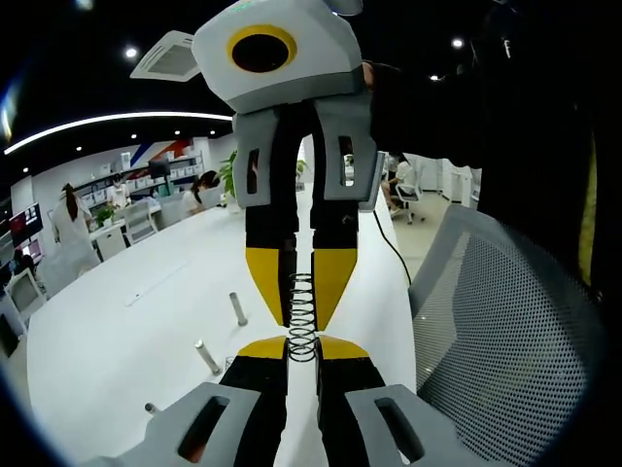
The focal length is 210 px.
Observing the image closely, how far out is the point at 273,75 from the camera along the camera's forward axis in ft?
0.236

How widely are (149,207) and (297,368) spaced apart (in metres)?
3.221

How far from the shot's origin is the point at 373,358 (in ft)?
0.701

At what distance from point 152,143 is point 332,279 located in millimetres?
6843

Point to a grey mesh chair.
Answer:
(504, 321)

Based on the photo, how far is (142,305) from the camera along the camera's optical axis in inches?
13.48

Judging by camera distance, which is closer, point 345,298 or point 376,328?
point 376,328

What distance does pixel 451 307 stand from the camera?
21.1cm

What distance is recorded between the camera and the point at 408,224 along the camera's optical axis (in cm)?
291.6

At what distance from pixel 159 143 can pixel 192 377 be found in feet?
22.408

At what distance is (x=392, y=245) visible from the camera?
48.5cm

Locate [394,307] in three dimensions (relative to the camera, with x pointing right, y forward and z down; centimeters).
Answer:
(13.8, 29.2, 10.5)

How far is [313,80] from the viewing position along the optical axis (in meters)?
0.077

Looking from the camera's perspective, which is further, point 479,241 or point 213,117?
point 213,117

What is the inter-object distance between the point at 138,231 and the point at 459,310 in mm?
3267

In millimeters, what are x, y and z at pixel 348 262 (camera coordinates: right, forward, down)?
(19, 94, 10)

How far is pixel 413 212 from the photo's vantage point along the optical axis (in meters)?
3.419

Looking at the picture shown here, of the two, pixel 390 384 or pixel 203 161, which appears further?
pixel 203 161
